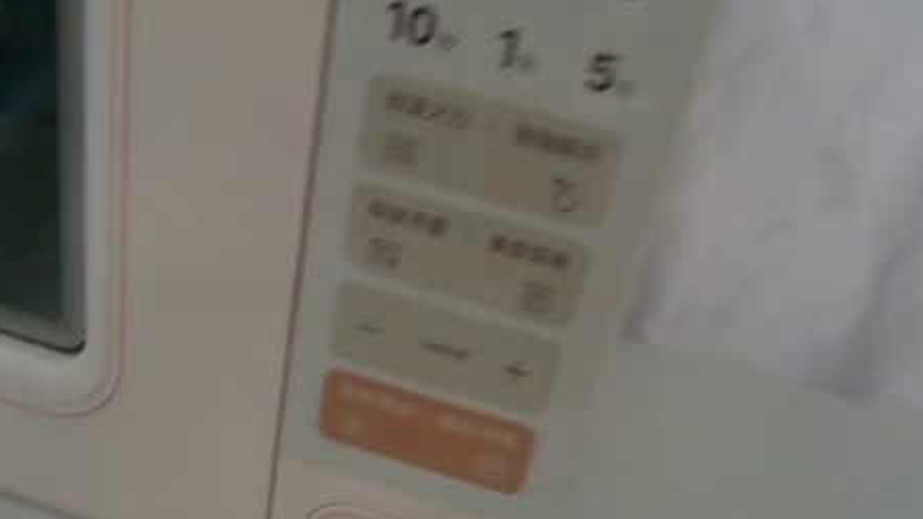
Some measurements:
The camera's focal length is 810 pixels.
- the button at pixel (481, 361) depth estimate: 206 mm.
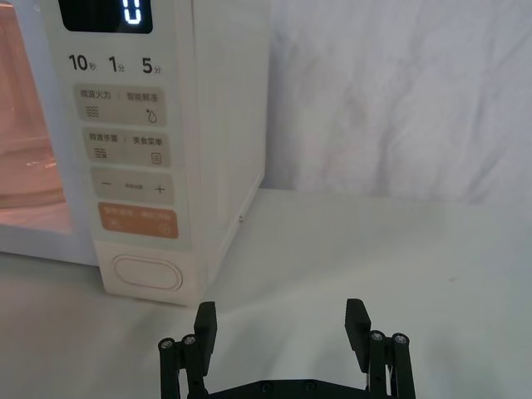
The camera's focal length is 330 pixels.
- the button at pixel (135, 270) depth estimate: 251 mm.
